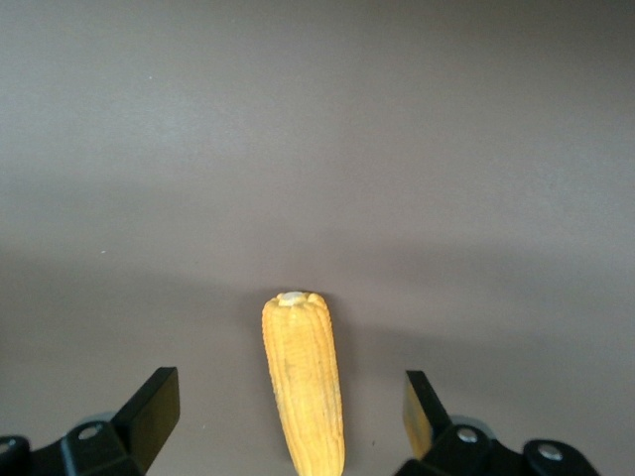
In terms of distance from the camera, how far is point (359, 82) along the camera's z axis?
285mm

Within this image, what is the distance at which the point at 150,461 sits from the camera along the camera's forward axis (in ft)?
0.40

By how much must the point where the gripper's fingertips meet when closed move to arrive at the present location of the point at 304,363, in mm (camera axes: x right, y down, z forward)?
(0, 28, 107)

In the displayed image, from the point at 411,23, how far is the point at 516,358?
269 millimetres

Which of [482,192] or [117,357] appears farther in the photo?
[117,357]

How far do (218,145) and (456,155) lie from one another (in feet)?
0.60

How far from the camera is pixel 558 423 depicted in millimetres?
308

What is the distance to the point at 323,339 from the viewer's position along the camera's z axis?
0.907ft

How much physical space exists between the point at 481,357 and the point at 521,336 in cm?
3.5

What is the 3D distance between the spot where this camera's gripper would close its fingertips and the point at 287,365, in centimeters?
11.3

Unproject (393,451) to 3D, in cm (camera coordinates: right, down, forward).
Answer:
(6.2, 18.0, 32.3)

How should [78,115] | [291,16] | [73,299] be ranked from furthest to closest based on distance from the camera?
1. [73,299]
2. [78,115]
3. [291,16]

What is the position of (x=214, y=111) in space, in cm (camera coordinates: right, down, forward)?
(-8.2, -9.9, 29.7)

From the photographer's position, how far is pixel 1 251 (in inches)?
12.88

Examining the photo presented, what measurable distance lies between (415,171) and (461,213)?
1.90 inches

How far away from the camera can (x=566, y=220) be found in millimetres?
286

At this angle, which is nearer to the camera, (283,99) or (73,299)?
(283,99)

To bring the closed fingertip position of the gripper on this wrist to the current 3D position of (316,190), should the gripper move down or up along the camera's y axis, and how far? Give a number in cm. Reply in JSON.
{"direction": "up", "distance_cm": 9.7}

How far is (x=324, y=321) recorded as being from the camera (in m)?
0.28

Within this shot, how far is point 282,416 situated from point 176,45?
294mm

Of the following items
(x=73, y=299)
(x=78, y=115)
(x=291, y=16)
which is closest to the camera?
(x=291, y=16)

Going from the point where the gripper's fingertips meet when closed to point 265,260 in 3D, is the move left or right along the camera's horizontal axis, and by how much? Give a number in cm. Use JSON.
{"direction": "left", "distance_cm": 3.3}

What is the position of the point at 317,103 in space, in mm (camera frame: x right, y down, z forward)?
(-2, -103, 290)

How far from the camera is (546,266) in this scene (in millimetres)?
292

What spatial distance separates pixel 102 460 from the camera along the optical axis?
0.10 metres

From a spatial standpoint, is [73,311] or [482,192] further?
[73,311]

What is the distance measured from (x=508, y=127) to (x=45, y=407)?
1.501ft
